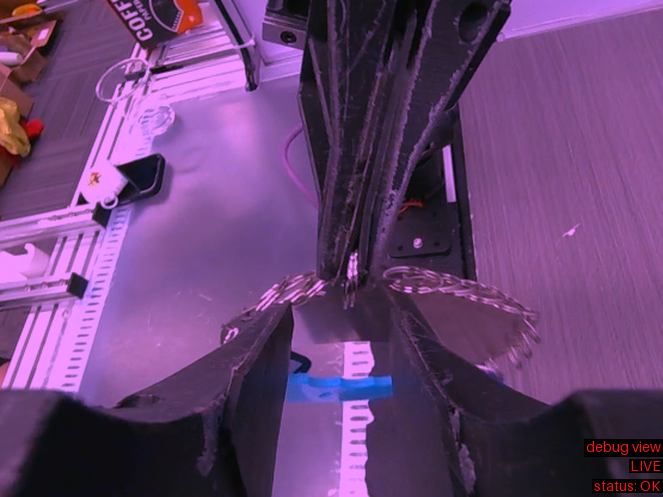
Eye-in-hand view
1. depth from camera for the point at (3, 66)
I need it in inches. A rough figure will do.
102 inches
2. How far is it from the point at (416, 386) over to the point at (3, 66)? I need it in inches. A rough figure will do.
128 inches
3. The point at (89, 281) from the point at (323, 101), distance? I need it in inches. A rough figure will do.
24 inches
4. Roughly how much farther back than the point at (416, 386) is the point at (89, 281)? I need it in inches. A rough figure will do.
22 inches
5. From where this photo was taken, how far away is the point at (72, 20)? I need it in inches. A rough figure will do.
117 inches
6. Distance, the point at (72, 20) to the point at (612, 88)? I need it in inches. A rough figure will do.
131 inches
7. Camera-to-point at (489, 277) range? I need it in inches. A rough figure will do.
19 inches
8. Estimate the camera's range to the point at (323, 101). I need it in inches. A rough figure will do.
6 inches
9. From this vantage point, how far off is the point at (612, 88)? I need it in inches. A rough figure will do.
22 inches
